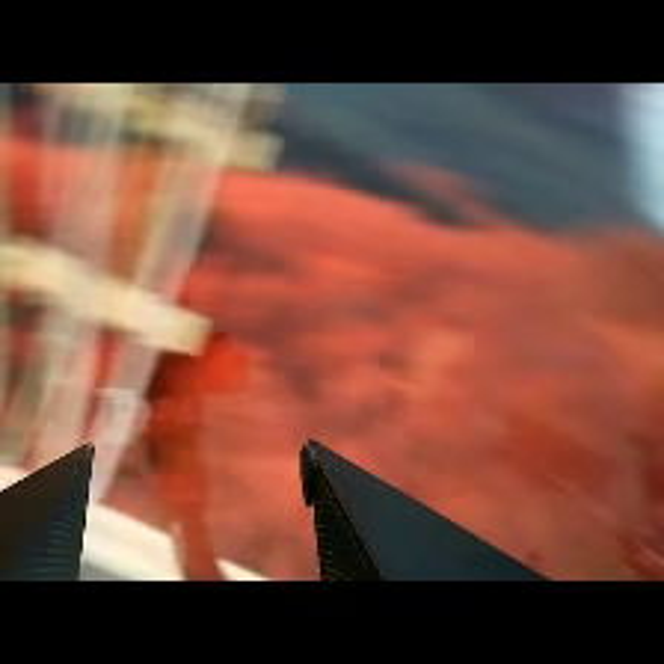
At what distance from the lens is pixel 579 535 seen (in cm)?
39.3

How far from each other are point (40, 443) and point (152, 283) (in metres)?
0.106

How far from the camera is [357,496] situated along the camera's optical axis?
0.429 feet

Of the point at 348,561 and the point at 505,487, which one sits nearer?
the point at 348,561

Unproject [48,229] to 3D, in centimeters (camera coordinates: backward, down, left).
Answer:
(-37.4, -6.0, 13.7)

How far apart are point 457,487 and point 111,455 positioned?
0.189m

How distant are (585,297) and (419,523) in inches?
11.78

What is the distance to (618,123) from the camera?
37.6 centimetres

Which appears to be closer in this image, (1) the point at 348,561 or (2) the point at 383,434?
(1) the point at 348,561

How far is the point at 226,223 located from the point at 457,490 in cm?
19.1

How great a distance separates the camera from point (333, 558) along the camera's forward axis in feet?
0.466

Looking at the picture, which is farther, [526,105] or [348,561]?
[526,105]

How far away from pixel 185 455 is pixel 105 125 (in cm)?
17.9

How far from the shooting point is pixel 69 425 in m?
0.384

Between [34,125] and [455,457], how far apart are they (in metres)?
0.284

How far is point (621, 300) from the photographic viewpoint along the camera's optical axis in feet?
1.259

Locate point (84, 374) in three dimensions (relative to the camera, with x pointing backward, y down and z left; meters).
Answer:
(-0.382, 0.017, 0.121)

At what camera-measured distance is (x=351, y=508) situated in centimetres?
12.8

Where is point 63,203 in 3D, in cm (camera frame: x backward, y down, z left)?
(-37.3, -7.4, 12.9)

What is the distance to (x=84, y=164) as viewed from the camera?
0.372m

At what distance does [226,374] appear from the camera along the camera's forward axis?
38.3 centimetres
